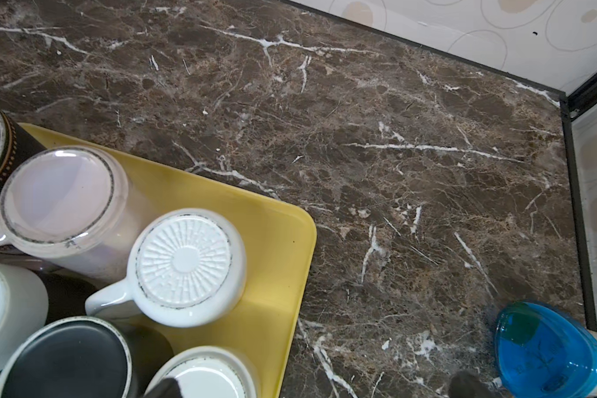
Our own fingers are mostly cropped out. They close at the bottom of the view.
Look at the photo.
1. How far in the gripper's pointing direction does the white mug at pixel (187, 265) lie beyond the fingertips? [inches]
5.4 in along the approach axis.
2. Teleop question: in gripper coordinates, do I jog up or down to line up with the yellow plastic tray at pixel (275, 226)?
Move down.
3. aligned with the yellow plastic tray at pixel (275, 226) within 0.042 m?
No.
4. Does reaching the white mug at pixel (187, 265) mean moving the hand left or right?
Hmm, left.
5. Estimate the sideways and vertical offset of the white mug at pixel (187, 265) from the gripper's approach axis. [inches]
Move the gripper 4.0 in to the left and 1.9 in down.
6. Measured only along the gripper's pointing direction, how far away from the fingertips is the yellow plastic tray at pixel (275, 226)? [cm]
The yellow plastic tray at pixel (275, 226): 24.7 cm.
